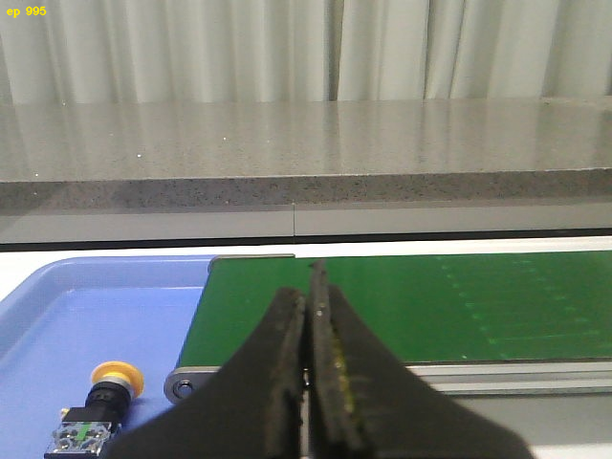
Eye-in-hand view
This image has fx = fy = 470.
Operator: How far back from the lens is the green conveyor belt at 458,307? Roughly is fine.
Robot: about 358mm
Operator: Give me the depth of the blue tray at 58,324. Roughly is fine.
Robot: about 459mm
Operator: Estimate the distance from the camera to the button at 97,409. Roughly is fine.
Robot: about 316mm
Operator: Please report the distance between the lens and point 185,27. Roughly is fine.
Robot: about 1076mm
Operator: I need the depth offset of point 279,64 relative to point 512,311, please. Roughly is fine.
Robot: about 761mm
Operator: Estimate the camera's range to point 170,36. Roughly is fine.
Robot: about 1086mm
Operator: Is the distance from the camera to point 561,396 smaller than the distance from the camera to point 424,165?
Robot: yes
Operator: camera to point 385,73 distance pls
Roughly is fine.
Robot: about 1130mm
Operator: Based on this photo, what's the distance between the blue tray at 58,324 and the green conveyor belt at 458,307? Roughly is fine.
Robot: about 372mm
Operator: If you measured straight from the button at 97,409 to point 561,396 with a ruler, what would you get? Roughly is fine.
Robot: about 324mm
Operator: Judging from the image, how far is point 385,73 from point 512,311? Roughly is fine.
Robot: about 877mm
